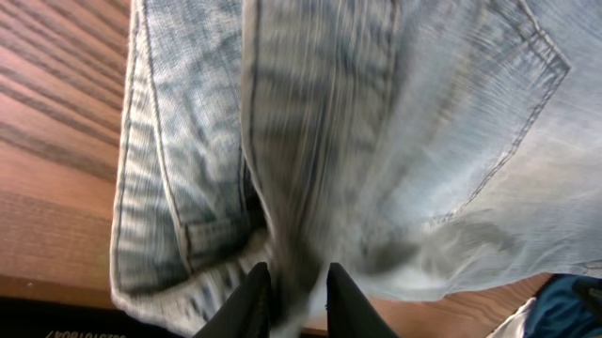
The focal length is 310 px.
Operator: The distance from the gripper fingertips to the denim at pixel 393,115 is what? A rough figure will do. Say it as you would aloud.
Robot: Twelve centimetres
